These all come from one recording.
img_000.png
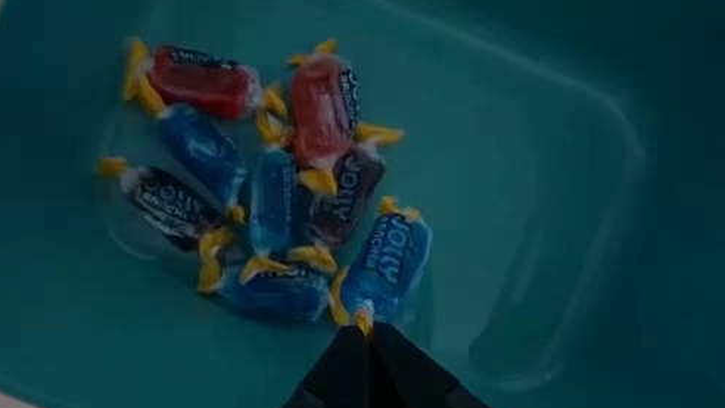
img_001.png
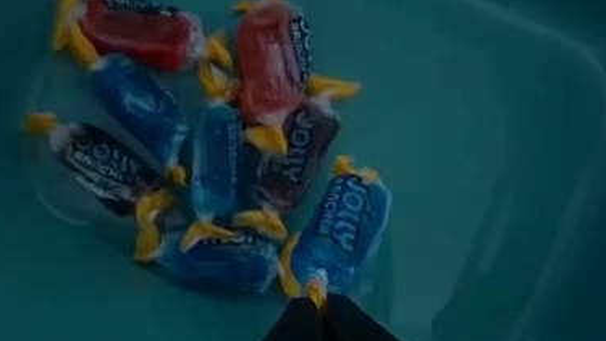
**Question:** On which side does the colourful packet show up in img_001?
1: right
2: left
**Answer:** 2

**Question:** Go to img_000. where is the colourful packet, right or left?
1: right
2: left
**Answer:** 2

